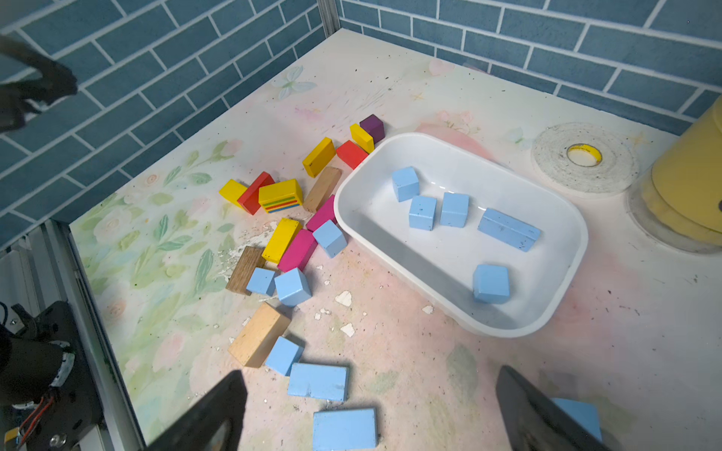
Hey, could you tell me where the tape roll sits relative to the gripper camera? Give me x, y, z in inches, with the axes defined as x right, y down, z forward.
(12.3, -3.0, 13.1)
